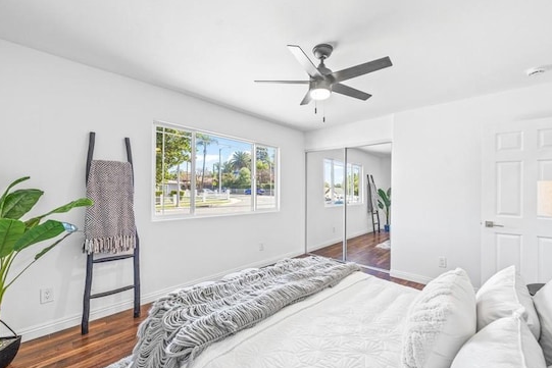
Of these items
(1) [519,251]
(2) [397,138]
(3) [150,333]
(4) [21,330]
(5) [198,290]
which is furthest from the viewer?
(2) [397,138]

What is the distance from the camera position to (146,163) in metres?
3.03

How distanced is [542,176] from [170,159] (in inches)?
159

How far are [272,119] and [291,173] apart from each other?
42.0 inches

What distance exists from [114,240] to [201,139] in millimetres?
1641

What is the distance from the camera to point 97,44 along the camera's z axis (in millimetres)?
2228

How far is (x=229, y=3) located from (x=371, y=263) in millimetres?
3998

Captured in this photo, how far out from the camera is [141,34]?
2.07 metres

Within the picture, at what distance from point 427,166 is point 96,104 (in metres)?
3.93

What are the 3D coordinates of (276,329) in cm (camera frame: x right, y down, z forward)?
(0, 73, 130)

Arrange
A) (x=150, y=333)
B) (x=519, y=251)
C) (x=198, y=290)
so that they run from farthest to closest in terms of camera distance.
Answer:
(x=519, y=251) > (x=198, y=290) > (x=150, y=333)

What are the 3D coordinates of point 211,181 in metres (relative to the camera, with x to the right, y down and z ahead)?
(-0.89, -0.02, 3.71)

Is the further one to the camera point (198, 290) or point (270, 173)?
point (270, 173)

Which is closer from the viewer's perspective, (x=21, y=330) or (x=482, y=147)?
(x=21, y=330)

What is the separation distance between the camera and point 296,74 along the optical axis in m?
2.67

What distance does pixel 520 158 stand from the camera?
2.69 metres

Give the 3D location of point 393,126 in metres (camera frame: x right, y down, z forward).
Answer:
(1.75, -0.84, 3.89)

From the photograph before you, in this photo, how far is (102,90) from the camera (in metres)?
2.71

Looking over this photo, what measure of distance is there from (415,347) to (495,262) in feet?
8.75

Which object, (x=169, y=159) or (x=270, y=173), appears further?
(x=270, y=173)

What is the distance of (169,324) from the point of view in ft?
4.16

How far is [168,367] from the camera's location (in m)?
1.10

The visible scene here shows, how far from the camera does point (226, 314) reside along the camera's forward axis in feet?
4.24
